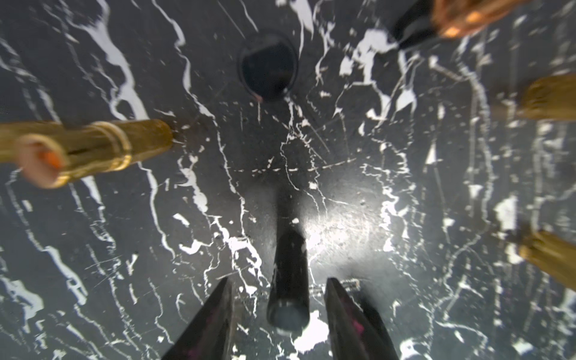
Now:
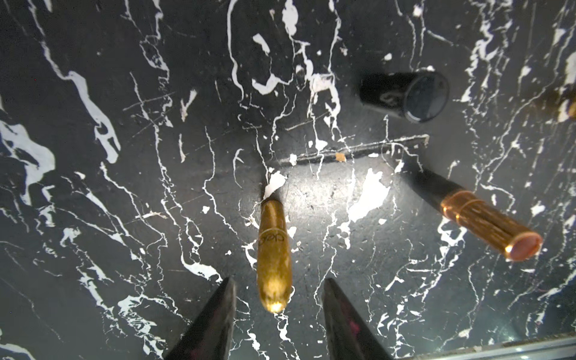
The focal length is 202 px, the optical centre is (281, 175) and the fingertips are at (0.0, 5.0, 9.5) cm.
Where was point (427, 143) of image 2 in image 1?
[359, 286]
